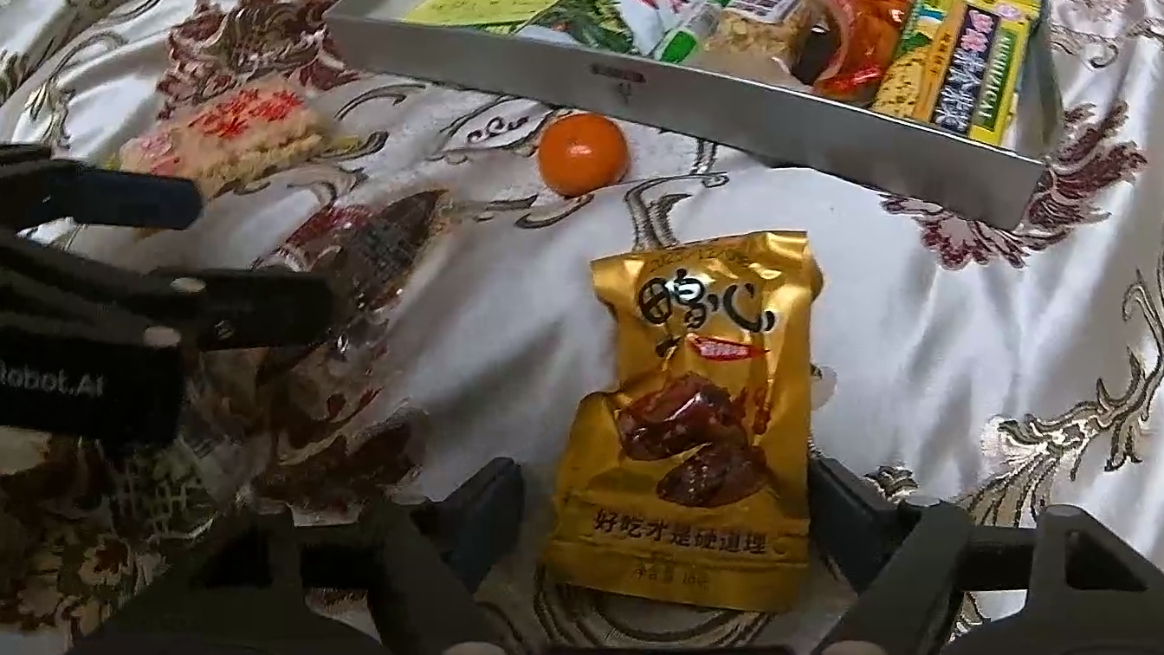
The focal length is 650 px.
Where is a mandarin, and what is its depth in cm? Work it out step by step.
Position in the image: (582, 151)
Edge pixels: (538, 166), (626, 139)
Span in the image = √((626 − 538)² + (166 − 139)²) = 92 px
Physical span ≈ 3.4 cm
Depth = focal length × physical span / span in the image = 650 × 3.4 / 92 = 24.0 cm
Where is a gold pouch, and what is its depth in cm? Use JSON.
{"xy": [692, 420], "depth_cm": 15.9}
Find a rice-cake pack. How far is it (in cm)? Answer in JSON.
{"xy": [225, 129], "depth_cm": 23.2}
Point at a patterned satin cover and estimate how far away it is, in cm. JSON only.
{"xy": [1049, 368], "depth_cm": 17.1}
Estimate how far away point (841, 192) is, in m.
0.210
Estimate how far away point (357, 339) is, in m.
0.179
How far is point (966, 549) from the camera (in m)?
0.080
